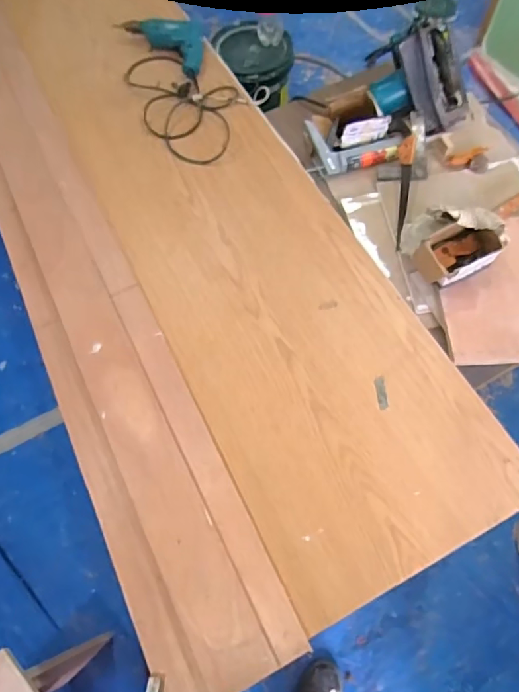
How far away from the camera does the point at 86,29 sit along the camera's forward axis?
155.6cm

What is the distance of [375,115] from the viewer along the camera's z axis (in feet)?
4.193

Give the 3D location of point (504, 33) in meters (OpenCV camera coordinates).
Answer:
(1.023, -1.305, 2.082)

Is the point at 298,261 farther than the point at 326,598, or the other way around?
the point at 298,261

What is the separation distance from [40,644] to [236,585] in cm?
86.9

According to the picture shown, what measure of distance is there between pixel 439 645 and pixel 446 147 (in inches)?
49.75

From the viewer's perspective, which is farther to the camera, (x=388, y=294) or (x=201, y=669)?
(x=388, y=294)

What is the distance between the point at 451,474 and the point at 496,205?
0.702 meters

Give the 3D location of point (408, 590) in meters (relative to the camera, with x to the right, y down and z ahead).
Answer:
(0.386, 0.636, 1.298)

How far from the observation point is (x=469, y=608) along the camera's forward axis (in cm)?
133.3

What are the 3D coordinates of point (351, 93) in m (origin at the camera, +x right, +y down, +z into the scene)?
(0.246, -0.678, 1.341)

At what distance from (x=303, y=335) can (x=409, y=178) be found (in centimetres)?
54.0

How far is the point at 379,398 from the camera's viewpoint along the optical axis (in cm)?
91.8

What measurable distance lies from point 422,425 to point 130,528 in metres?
0.528

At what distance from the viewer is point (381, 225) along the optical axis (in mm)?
1214

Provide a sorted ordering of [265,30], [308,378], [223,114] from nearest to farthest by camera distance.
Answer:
[308,378] → [223,114] → [265,30]

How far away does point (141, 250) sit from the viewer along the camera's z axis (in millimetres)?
1089

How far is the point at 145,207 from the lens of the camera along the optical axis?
1.159 m

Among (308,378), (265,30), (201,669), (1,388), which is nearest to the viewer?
(201,669)

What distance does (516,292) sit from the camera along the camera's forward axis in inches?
42.61

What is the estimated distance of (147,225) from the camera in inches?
44.48

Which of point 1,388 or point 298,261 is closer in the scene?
point 298,261

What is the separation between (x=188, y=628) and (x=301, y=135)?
3.850 feet
